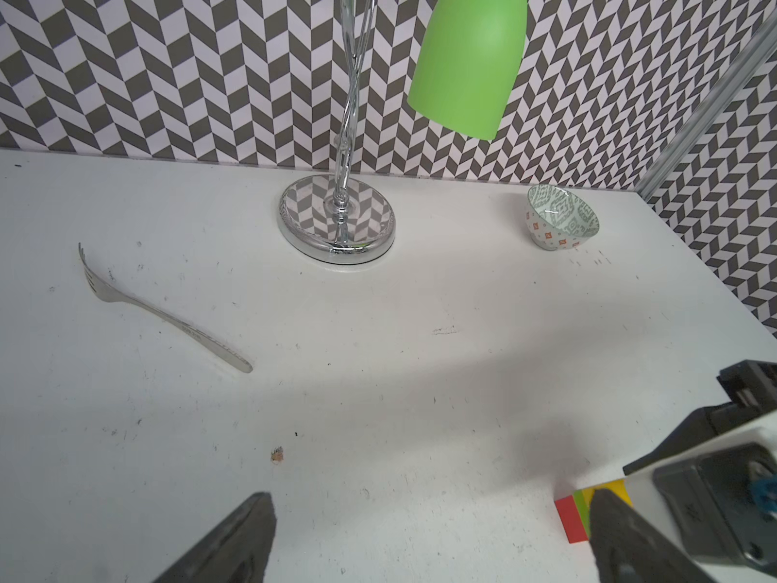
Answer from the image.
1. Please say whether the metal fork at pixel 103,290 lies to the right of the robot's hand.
Nope.
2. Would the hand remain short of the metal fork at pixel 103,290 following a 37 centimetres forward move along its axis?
Nope.
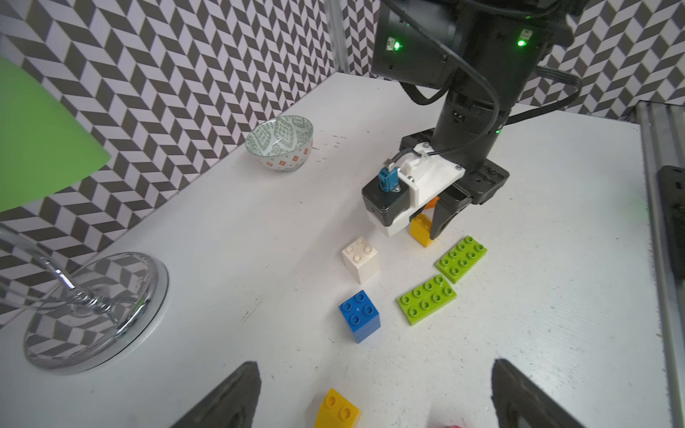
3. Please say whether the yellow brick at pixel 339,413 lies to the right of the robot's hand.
Nope.
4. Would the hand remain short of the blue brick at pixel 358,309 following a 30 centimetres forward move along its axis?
Nope.
